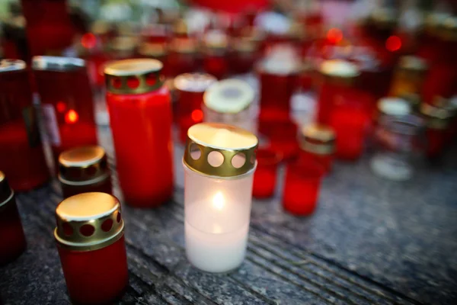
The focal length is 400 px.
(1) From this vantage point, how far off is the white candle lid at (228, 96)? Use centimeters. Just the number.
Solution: 52.8
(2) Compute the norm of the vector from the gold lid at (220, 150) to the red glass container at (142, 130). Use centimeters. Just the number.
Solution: 12.5
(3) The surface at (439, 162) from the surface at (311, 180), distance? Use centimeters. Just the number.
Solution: 30.3
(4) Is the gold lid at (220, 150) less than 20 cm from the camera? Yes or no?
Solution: no
